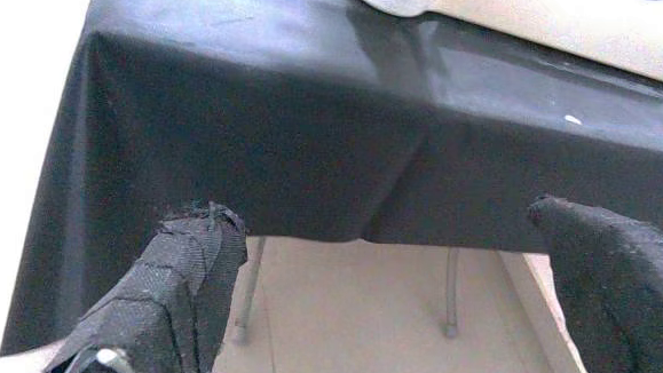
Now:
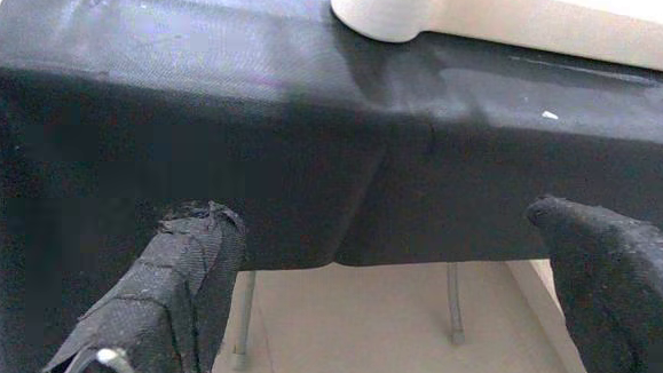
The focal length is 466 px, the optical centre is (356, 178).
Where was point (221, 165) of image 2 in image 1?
[280, 137]
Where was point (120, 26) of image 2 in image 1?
[200, 4]
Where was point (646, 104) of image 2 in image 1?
[661, 117]
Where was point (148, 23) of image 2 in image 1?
[223, 3]
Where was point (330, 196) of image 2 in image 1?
[370, 174]
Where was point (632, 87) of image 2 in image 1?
[650, 100]
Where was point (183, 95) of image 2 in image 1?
[256, 71]
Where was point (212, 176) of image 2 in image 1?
[270, 146]
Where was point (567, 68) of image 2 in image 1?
[590, 77]
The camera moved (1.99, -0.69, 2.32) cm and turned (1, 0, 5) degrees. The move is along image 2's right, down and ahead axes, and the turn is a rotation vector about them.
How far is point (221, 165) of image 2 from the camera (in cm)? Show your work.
Same point in image 1: (280, 137)
Lens distortion: small
Without the rotation = (280, 137) rotated by (-1, 0, -5) degrees = (277, 152)
Disparity in x = 277 - 221 = 56 px
Pixels from centre = 277 - 356 = -79 px
Depth = (focal length · move right - pixels from centre · move ahead) / disparity = (466 · 1.99 - (-79) · 2.32) / 56 = (927.34 - (-183.28)) / 56 = 1110.62 / 56 = 19.8 cm
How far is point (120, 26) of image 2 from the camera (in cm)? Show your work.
Same point in image 1: (200, 4)
Lens distortion: small
Without the rotation = (200, 4) rotated by (-1, 0, -5) degrees = (187, 27)
Disparity in x = 187 - 120 = 67 px
Pixels from centre = 187 - 356 = -169 px
Depth = (focal length · move right - pixels from centre · move ahead) / disparity = (466 · 1.99 - (-169) · 2.32) / 67 = (927.34 - (-392.08)) / 67 = 1319.42 / 67 = 19.7 cm
